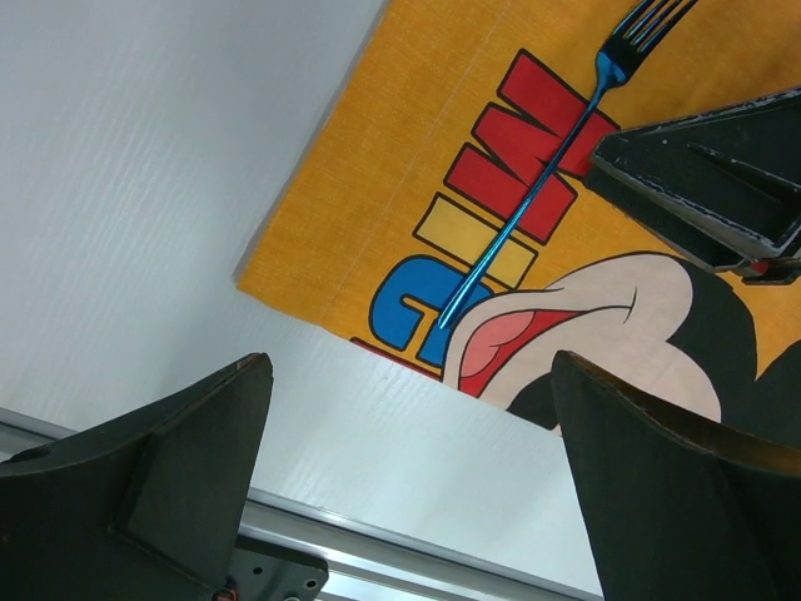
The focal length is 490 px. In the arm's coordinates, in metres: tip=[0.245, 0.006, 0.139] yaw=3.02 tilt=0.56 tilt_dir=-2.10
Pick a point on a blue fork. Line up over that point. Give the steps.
Blue fork: at (648, 21)
Going straight down, the gripper lands at: (357, 258)
Gap right in the picture ~ 0.152 m
Gap up in the picture ~ 0.114 m
Picture right, in the arm's axes = (cos(yaw), sin(yaw)) = (cos(3.02), sin(3.02)) = (-0.993, 0.121)
Picture up, in the arm's axes = (-sin(yaw), cos(yaw)) = (-0.121, -0.993)
Move = gap right * picture right + gap up * picture up = 0.152 * (-0.993, 0.121) + 0.114 * (-0.121, -0.993) = (-0.165, -0.095) m
New position = tip + move = (0.245, 0.006) + (-0.165, -0.095) = (0.080, -0.089) m
Length of the move = sqrt((-0.165)**2 + (-0.095)**2) = 0.190 m
Lined up before moving (within 0.02 m)? 0.190 >= 0.02, so no
